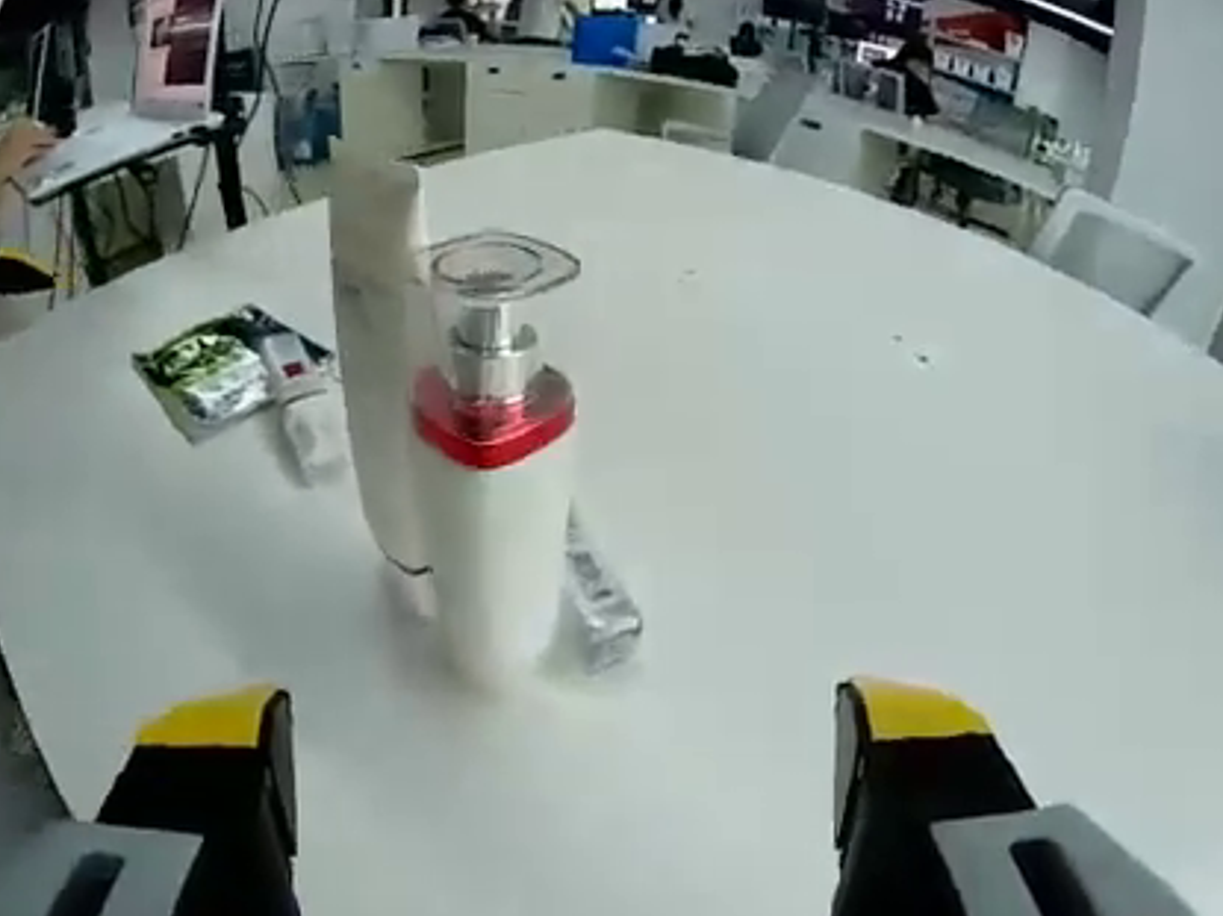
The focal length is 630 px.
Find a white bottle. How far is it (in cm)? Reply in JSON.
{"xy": [496, 410], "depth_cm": 15.9}
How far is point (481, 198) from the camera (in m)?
0.740
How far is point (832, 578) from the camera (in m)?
0.283
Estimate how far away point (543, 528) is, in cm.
18.6
